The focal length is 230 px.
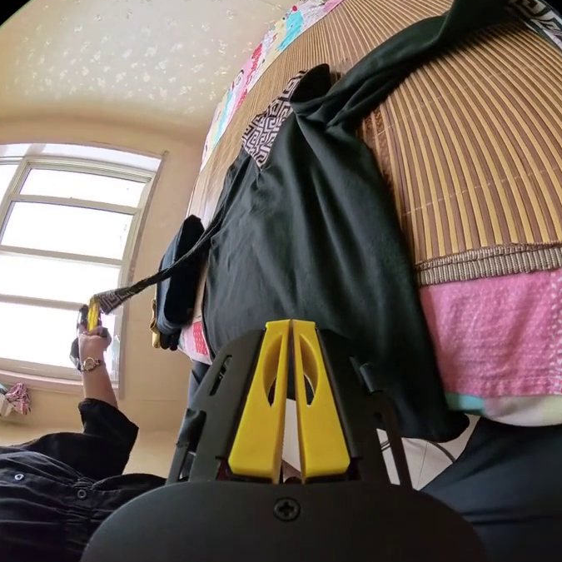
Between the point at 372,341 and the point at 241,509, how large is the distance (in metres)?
0.14

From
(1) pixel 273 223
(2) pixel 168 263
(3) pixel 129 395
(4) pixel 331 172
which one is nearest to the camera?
(4) pixel 331 172

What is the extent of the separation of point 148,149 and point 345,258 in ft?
6.93

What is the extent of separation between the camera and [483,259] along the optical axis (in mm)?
94

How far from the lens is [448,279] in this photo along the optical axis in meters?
0.11

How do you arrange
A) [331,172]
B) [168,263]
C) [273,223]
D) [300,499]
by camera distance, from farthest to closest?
1. [168,263]
2. [273,223]
3. [331,172]
4. [300,499]

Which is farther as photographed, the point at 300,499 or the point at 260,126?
the point at 260,126

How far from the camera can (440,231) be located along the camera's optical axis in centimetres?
12.0

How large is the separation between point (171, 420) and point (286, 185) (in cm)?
177.7

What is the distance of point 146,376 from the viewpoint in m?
1.38

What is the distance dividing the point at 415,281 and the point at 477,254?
0.135 ft

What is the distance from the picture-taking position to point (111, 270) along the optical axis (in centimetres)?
149.8

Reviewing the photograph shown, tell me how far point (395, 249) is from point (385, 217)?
26 millimetres

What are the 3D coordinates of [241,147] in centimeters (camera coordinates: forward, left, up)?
(52.8, 9.3, 32.6)

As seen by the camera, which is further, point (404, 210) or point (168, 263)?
point (168, 263)

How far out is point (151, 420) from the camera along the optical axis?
1.33 m

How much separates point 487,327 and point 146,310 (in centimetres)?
172.1

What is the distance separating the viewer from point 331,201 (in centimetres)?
21.7

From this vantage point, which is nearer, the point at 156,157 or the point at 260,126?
the point at 260,126

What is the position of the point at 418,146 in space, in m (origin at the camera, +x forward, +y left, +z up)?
(0.144, -0.098, 0.104)

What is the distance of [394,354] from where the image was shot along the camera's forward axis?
0.443 ft

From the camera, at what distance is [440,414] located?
0.375 feet

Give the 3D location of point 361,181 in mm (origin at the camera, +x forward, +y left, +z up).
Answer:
(177, -63, 82)
